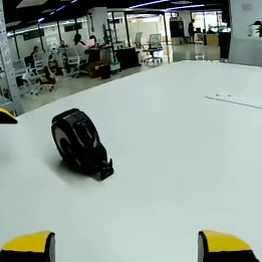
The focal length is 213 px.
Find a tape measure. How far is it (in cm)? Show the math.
Pixel: (79, 142)
Edge pixels: (63, 111), (94, 175)
Apparent span = √((94 − 63)² + (175 − 111)²) = 71 px
Actual span ≈ 10.0 cm
Depth = focal length × actual span / apparent span = 213 × 10.0 / 71 = 30.0 cm
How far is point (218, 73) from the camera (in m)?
0.784
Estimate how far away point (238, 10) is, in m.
4.100
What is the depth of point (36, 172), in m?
0.321
